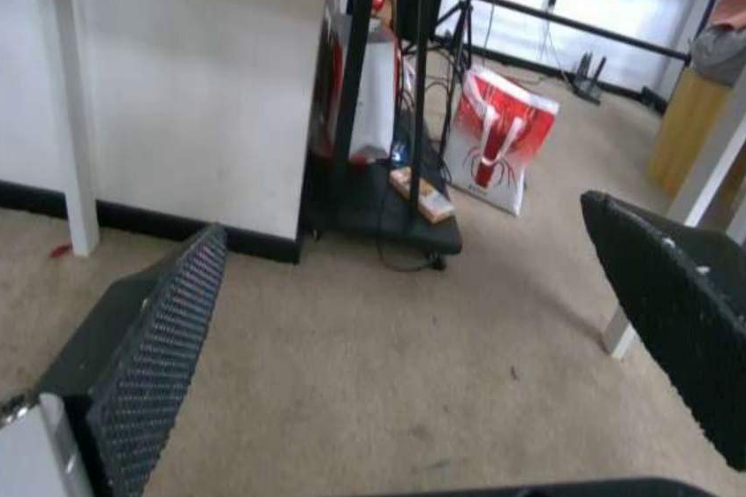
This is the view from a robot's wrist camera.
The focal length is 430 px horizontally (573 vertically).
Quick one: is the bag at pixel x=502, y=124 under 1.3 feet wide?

Yes

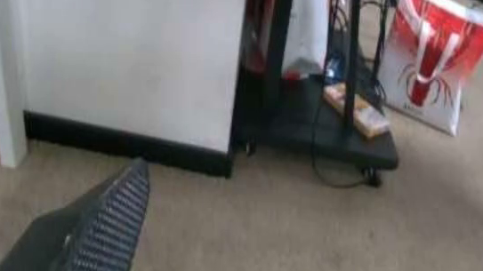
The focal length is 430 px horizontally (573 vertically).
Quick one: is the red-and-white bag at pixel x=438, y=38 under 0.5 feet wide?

No

